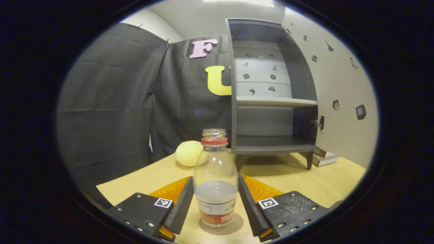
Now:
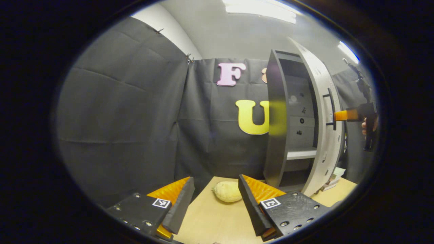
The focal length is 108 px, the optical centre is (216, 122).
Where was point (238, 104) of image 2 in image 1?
[207, 70]
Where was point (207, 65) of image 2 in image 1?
[182, 44]
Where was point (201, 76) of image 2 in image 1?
[176, 53]
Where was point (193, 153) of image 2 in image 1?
[168, 121]
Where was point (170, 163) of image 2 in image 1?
[146, 131]
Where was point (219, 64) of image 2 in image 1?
[193, 42]
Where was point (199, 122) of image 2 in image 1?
[171, 91]
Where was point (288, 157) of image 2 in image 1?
[238, 100]
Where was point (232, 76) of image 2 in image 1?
[204, 49]
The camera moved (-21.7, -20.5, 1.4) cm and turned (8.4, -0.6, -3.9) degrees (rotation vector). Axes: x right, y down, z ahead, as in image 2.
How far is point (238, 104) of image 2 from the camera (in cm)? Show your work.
Same point in image 1: (207, 70)
Lens distortion: too large to triangulate
Estimated depth ≈ 83.8 cm
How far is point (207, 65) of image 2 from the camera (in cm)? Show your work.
Same point in image 1: (182, 44)
Lens distortion: too large to triangulate
Estimated depth ≈ 102.1 cm
